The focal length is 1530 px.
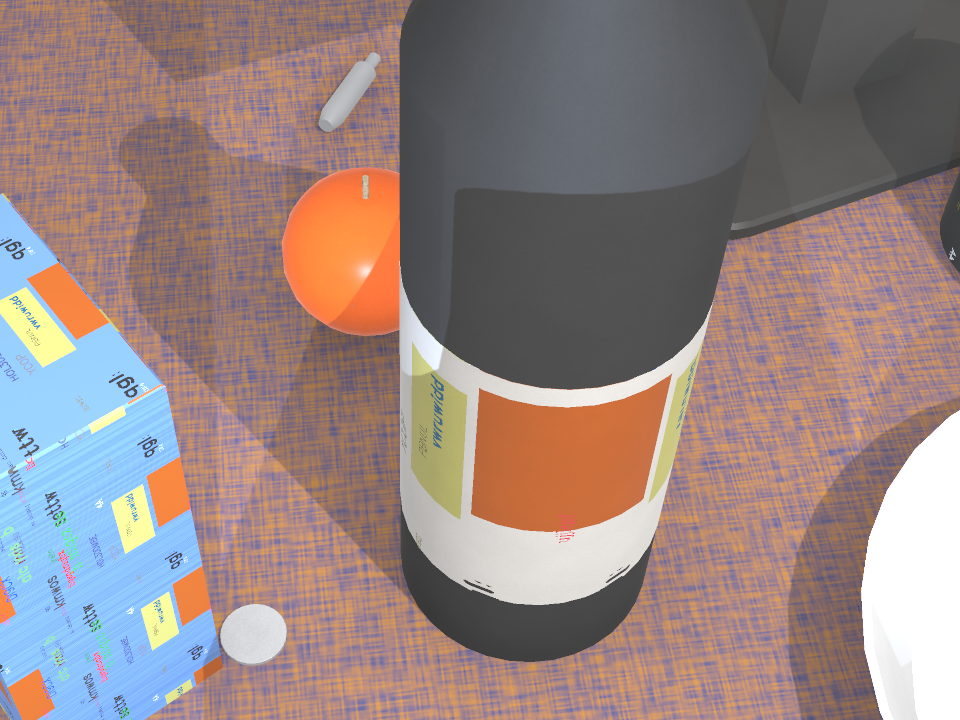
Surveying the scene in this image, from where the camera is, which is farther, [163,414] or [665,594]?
[665,594]

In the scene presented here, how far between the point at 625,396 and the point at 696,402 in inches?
7.50

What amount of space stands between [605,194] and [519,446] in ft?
0.333

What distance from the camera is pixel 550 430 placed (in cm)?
41.2

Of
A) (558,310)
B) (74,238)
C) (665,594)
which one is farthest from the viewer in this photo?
(74,238)

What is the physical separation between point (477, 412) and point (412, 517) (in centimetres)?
8.9

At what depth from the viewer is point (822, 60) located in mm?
666

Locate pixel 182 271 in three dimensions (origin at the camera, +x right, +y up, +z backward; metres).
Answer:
(-0.121, 0.036, -0.621)

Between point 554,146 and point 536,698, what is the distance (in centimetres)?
23.9

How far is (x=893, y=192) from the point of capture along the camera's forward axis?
26.20 inches

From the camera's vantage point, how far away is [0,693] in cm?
47.1

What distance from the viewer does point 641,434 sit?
427 millimetres

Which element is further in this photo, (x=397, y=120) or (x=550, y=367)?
(x=397, y=120)

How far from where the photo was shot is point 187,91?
68.7 cm

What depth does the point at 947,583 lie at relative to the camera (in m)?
0.541

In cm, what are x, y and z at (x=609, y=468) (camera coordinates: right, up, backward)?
(3.7, -3.1, -43.2)

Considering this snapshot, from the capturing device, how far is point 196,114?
0.678 meters

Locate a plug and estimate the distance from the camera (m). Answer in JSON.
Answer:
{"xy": [348, 93], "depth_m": 0.675}
